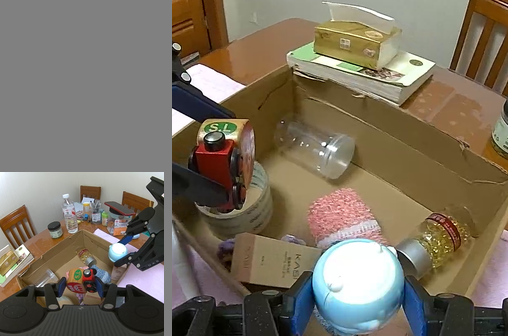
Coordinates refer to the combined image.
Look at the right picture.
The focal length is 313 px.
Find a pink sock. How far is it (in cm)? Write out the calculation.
Pixel: (341, 215)
Opposite edges: (307, 220), (373, 215)
Size in the image = √((373 − 307)² + (220 − 215)²) = 66 px
Physical size ≈ 6.8 cm
Depth = focal length × physical size ÷ size in the image = 313 × 6.8 ÷ 66 = 32.2 cm
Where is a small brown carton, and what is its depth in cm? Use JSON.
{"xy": [270, 256], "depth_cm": 25.4}
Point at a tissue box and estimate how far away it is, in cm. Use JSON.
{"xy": [358, 43], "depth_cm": 47.0}
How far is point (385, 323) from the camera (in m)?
0.130
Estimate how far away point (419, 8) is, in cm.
109.5
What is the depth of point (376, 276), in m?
0.127
